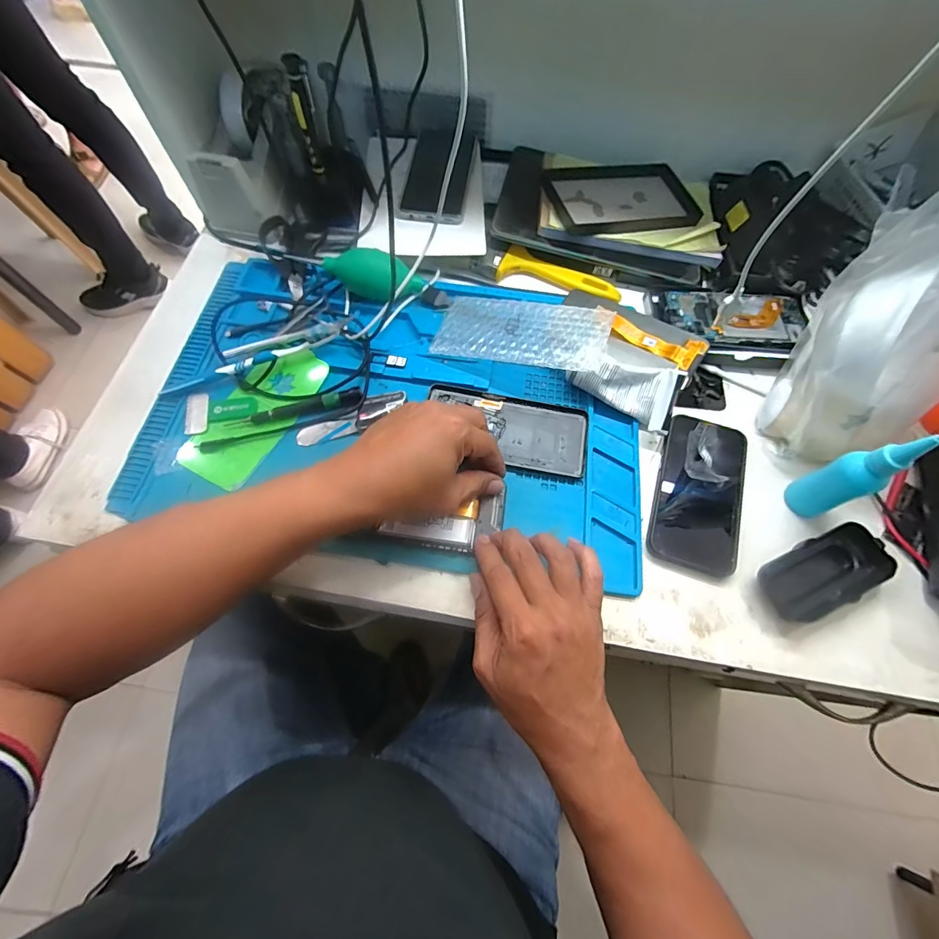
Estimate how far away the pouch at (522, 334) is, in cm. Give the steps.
Edges: (441, 324), (608, 343)
Real size across the view ≈ 17.3 cm
Apparent size = √((608 - 441)² + (343 - 324)²) = 168 px
Focal length ≈ 420 px
Depth = focal length × real size / apparent size = 420 × 17.3 / 168 = 43.2 cm
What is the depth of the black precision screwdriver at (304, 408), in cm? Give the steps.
Edges: (247, 418), (363, 395)
Real size across the view ≈ 11.6 cm
Apparent size = √((363 - 247)² + (418 - 395)²) = 118 px
Depth = focal length × real size / apparent size = 420 × 11.6 / 118 = 41.3 cm
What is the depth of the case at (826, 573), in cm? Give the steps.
Edges: (765, 602), (883, 545)
Real size across the view ≈ 11.2 cm
Apparent size = √((883 - 765)² + (602 - 545)²) = 131 px
Depth = focal length × real size / apparent size = 420 × 11.2 / 131 = 35.9 cm
